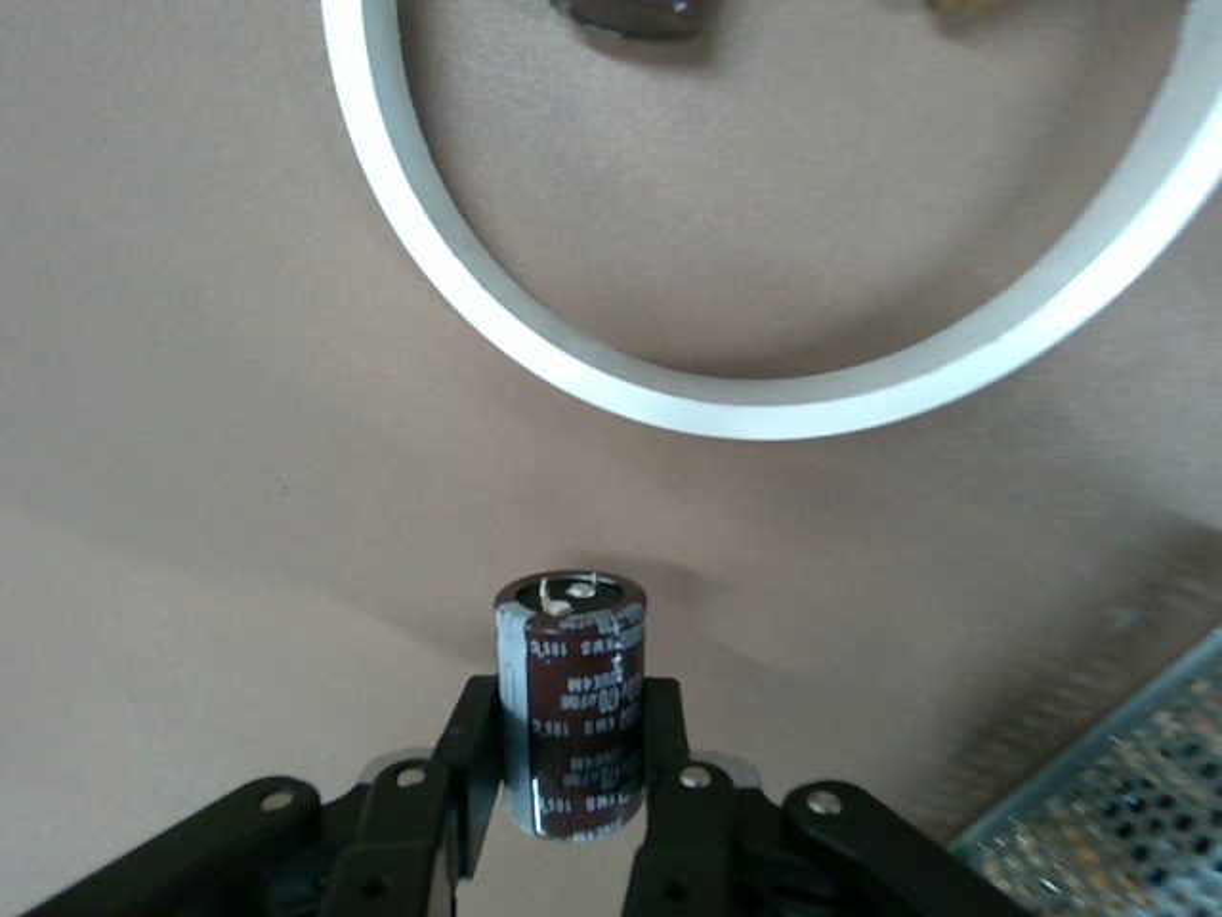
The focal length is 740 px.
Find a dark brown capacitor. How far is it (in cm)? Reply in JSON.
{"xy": [569, 698], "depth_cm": 14.0}
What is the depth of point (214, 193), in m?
0.166
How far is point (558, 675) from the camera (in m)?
0.139
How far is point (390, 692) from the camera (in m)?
0.201
